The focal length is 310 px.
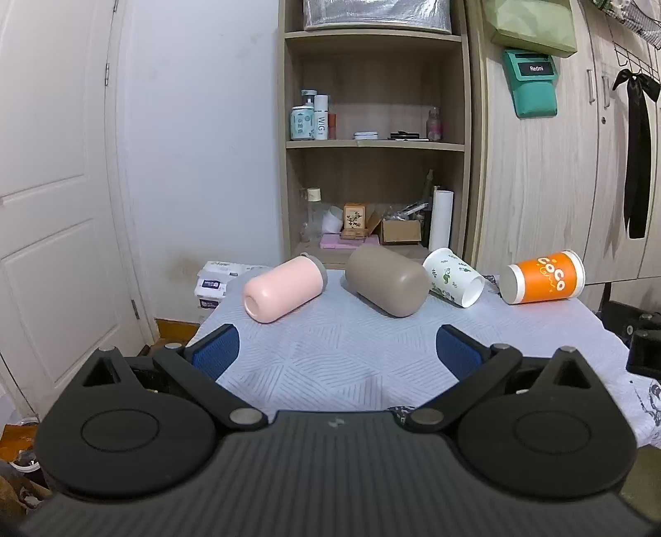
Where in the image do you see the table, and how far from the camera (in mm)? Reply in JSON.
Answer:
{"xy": [351, 351], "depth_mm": 321}

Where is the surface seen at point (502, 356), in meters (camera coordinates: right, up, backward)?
(0.052, -0.032, -0.081)

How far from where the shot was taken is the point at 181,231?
1.204 metres

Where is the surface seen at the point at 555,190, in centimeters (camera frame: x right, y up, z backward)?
(57.3, 16.2, -63.2)

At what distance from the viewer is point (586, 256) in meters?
0.677

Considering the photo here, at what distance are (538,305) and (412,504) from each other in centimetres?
46.8

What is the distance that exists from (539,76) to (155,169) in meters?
1.385

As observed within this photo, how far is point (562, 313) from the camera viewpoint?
1.190 feet

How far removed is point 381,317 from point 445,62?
78.9cm

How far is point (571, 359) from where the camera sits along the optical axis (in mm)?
71

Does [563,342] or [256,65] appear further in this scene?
[256,65]

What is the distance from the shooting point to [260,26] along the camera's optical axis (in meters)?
0.896

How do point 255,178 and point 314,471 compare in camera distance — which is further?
point 255,178

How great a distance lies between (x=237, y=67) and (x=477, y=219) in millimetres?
983

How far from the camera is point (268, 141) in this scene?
1.049m

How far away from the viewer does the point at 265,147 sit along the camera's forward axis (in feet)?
3.472

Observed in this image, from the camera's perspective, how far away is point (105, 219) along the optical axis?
1025 mm

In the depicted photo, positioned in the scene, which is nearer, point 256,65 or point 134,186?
point 256,65
